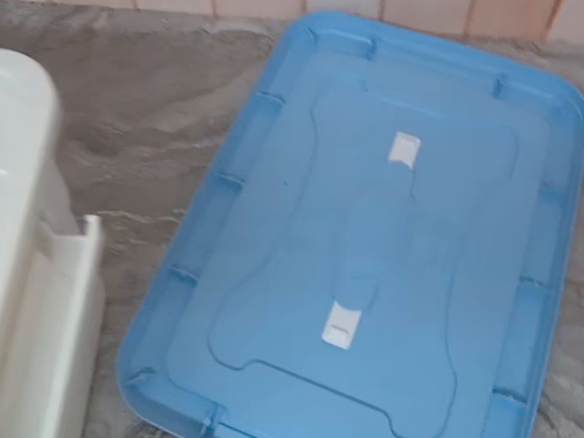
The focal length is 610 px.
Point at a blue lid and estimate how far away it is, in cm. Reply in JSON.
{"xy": [356, 280], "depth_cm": 40.2}
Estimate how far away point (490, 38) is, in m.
0.510
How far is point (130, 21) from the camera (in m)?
0.519
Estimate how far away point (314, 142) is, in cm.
45.1
